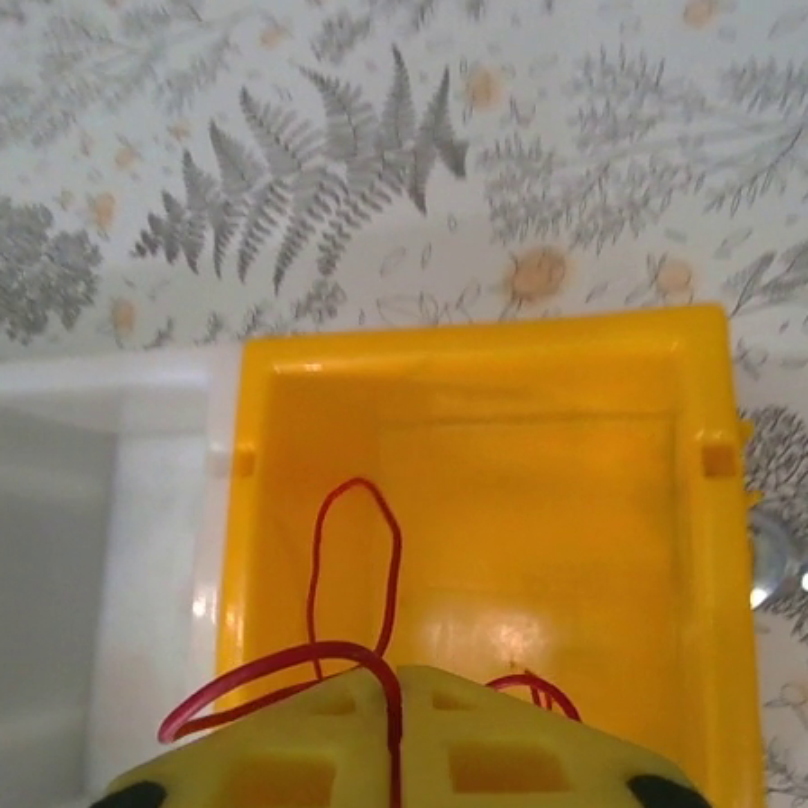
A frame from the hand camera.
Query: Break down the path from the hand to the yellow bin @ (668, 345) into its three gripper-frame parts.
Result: 6.1 centimetres to the right, 2.5 centimetres up and 7.6 centimetres forward.
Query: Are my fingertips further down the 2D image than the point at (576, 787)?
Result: No.
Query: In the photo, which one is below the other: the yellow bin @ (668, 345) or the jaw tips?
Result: The jaw tips.
